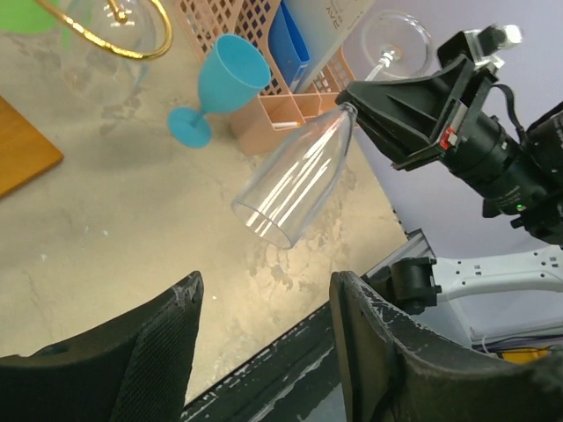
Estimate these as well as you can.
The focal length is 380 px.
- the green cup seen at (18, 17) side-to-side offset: Left: 22 cm.
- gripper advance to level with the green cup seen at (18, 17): 24 cm.
